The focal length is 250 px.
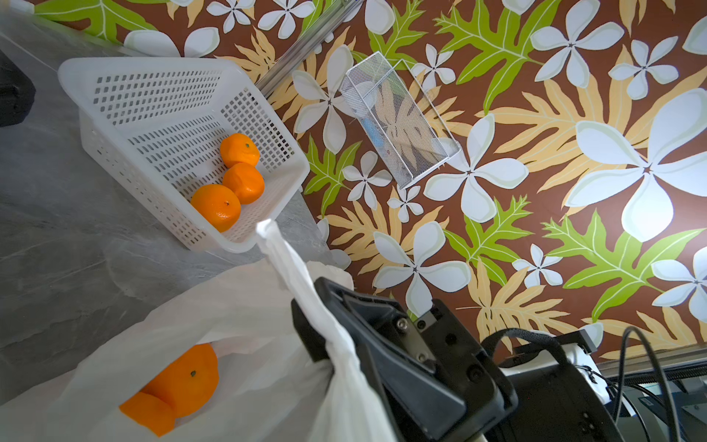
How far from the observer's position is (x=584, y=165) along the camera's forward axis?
0.515 meters

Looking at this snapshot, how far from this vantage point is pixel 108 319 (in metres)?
0.276

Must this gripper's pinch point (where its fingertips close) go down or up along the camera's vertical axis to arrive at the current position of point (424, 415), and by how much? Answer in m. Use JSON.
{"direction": "down", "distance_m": 0.028}

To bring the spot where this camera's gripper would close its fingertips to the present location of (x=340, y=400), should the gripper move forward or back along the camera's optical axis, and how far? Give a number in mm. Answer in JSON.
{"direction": "back", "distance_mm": 29}

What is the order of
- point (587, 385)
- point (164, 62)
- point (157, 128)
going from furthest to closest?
1. point (157, 128)
2. point (164, 62)
3. point (587, 385)

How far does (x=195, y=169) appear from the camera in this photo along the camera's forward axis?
0.446 m

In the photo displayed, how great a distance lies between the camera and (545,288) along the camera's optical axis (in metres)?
0.579

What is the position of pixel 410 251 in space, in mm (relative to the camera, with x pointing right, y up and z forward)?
(162, -87, 691)

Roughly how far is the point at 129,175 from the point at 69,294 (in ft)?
0.451

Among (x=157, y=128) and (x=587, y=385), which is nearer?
(x=587, y=385)

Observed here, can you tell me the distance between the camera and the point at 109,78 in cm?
29.9

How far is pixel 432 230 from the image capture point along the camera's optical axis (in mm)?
657

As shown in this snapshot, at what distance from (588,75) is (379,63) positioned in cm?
42.2

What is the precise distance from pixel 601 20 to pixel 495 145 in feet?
0.862

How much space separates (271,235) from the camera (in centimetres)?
9.0

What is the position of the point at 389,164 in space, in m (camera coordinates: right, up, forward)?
(0.082, 0.113, 0.549)

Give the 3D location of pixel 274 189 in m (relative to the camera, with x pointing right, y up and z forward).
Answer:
(-0.167, 0.058, 0.534)

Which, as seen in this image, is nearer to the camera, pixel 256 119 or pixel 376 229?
pixel 256 119

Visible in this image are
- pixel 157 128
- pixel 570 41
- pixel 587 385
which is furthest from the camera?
pixel 570 41

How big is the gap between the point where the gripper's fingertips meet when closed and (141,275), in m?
0.352

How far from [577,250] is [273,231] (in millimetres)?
697

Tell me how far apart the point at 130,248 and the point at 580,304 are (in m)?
0.852

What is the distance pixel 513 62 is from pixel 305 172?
50.6 cm

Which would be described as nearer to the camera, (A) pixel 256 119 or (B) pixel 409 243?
(A) pixel 256 119

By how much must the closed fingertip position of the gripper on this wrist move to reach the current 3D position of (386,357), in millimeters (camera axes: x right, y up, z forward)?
(14, -1, 3)

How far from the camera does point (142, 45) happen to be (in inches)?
18.75

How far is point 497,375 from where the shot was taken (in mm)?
123
